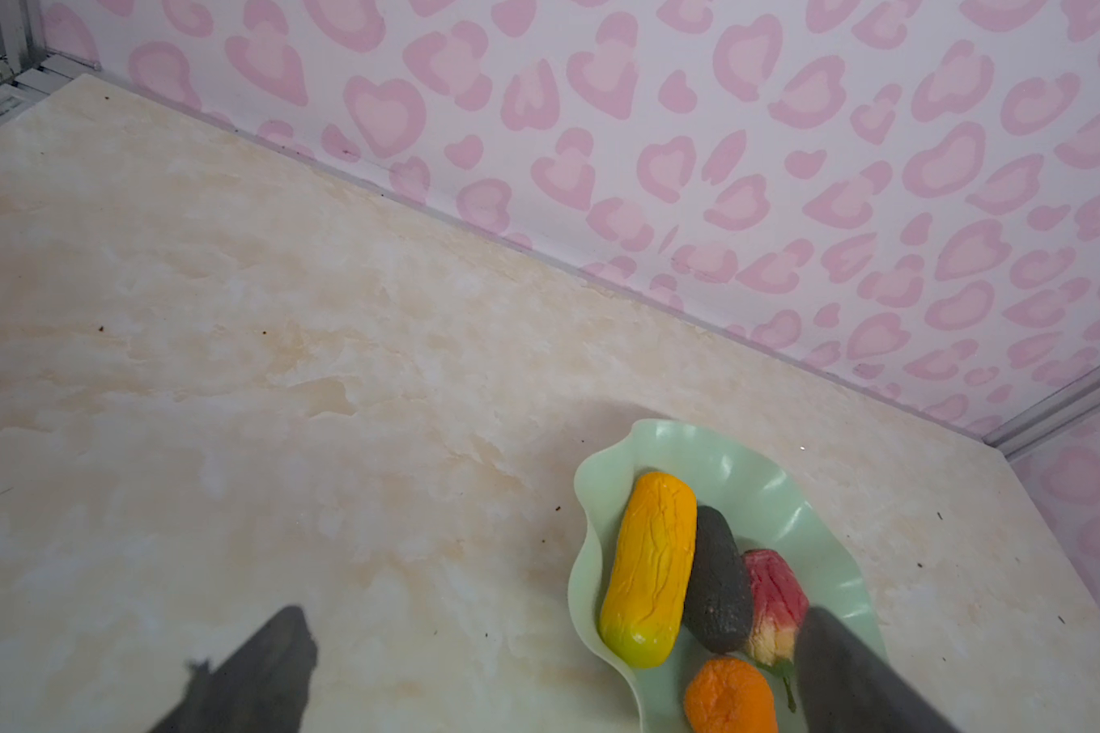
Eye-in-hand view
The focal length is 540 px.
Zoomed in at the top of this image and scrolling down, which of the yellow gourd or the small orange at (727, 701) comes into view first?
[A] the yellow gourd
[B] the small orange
A
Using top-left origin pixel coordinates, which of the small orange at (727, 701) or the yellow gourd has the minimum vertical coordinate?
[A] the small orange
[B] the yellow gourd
B
